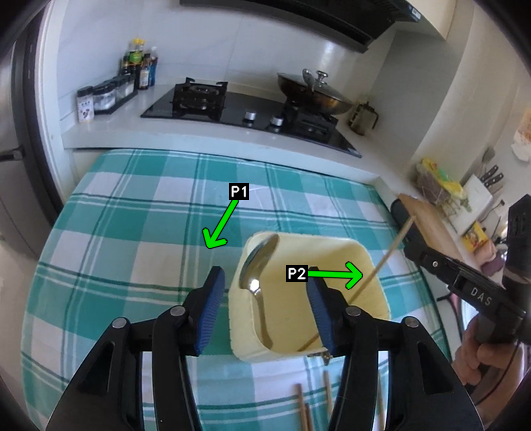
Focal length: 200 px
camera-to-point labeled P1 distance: 13.0 in
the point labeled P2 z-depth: 9.4 in
